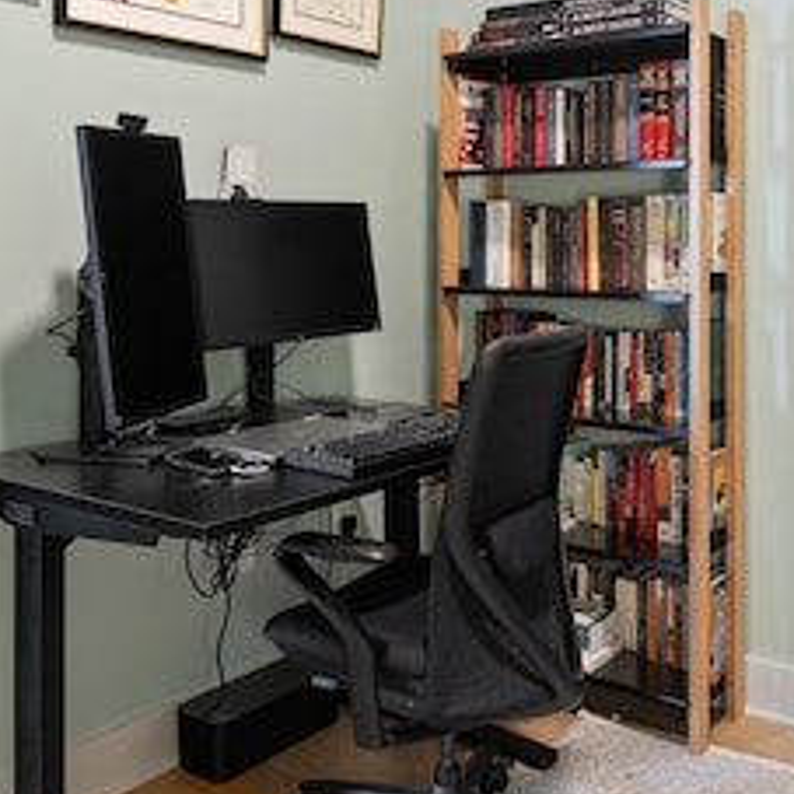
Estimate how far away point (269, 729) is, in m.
2.34
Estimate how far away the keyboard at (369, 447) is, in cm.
192.3
